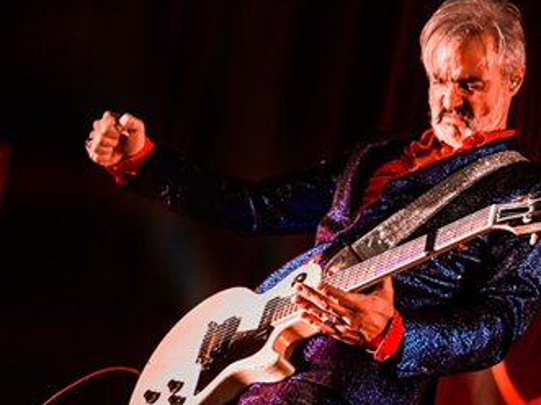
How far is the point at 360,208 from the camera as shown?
2.71 metres

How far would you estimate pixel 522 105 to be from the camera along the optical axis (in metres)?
4.96

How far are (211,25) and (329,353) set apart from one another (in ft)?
10.4

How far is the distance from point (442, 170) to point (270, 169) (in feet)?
8.19

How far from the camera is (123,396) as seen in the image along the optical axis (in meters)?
4.87

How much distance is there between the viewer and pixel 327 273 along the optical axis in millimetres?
2508

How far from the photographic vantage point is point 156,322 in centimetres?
492

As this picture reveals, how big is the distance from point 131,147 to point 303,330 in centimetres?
76

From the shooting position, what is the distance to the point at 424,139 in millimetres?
2829

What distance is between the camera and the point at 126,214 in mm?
5066

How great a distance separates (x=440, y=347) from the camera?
7.43ft

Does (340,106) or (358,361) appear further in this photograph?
(340,106)

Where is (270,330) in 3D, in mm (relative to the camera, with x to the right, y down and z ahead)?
(0, 255, 2426)

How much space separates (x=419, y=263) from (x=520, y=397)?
2470 millimetres

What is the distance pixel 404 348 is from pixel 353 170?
2.07 ft

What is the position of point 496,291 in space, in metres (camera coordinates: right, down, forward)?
(0.45, 0.18, 2.40)

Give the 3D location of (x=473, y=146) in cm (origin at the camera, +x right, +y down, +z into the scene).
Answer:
(44, -12, 265)

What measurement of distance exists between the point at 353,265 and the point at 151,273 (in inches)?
102

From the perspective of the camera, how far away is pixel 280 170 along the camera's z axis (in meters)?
5.08
